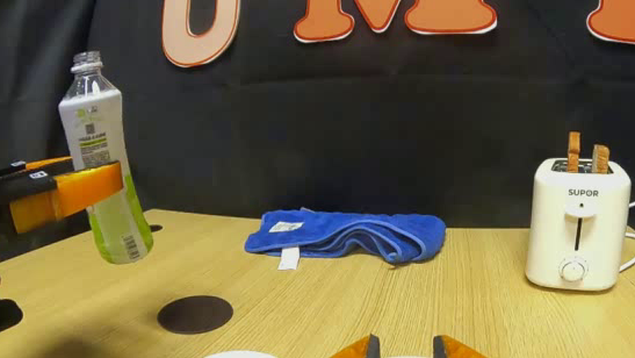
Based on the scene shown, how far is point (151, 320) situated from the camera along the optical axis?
40.5 centimetres

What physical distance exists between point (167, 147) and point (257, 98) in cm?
31.1

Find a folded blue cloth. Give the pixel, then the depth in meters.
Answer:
(346,233), 0.598 meters

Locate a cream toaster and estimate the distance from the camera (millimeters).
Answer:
(581, 223), 324 millimeters

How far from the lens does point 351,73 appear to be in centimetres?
64.7

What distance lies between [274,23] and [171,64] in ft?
1.00

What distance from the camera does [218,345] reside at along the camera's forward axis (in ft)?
1.15

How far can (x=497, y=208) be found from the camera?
0.59 meters

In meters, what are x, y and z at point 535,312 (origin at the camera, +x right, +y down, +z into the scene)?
(0.229, 0.169, 0.328)

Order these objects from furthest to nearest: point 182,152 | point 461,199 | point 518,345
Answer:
point 182,152
point 461,199
point 518,345

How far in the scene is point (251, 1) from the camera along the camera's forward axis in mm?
705

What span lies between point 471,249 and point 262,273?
33.5 cm

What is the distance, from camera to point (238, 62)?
0.76 m

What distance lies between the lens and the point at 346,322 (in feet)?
1.26

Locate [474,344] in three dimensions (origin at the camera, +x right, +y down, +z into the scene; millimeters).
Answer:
(141, 182, 300)

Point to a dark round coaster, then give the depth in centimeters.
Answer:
[195, 314], 42.2 centimeters

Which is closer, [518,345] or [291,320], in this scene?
[518,345]

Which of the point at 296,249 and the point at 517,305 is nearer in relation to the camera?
the point at 517,305

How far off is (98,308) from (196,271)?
0.615 ft

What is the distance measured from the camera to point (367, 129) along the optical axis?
0.66 metres
